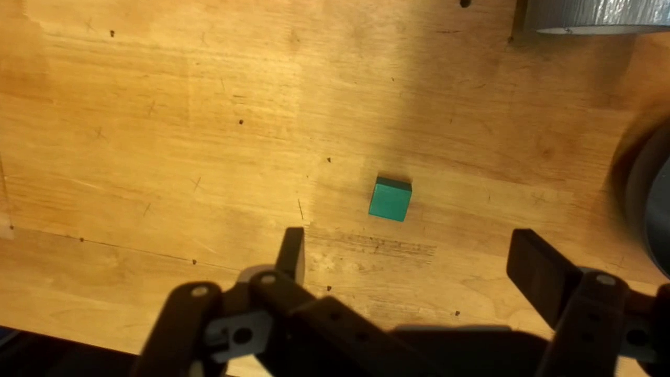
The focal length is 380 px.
The estimated distance from the spot at (85, 124) to the green block at (391, 200) is 320 mm.
The green block at (391, 200) appears at a camera distance of 354 mm.
Comparing how far the spot at (175, 234) and the spot at (575, 112) are from the camera, the nearer is the spot at (575, 112).
The camera sees the spot at (312, 81) at a depth of 352 mm.
The z-distance from the camera to the spot at (85, 124) is 394 mm.
The depth of the spot at (275, 224) is 403 mm.
The spot at (153, 309) has a depth from the camera of 458 mm.
